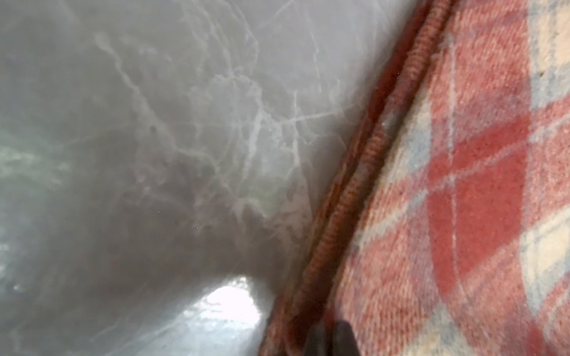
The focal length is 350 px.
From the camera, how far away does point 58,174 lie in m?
0.090

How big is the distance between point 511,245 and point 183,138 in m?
0.127

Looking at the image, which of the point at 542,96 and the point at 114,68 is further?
the point at 542,96

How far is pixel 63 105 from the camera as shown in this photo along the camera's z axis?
0.086 metres

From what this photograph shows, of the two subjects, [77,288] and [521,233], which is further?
[521,233]

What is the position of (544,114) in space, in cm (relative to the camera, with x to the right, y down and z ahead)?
(9.6, -2.2, 11.8)

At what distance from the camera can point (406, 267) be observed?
123 mm

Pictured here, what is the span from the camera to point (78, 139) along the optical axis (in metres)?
0.089

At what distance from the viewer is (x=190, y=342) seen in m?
0.114

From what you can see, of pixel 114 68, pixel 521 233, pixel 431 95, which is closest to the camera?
pixel 114 68

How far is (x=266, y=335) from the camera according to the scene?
123mm

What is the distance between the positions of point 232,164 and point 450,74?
7.4 centimetres

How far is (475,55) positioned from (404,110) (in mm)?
30

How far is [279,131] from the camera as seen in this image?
10.5cm

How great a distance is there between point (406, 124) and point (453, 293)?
0.066 metres

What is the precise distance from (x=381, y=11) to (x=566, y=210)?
0.369 feet

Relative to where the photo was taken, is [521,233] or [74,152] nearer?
[74,152]

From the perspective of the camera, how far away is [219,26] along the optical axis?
92mm

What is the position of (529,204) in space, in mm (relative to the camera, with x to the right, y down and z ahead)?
(96, 10, 129)

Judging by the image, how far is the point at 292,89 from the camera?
103 mm

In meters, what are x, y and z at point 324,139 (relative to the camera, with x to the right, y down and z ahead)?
(0.013, -0.012, 0.111)

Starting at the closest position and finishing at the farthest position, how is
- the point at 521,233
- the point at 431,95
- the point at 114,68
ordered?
the point at 114,68
the point at 431,95
the point at 521,233
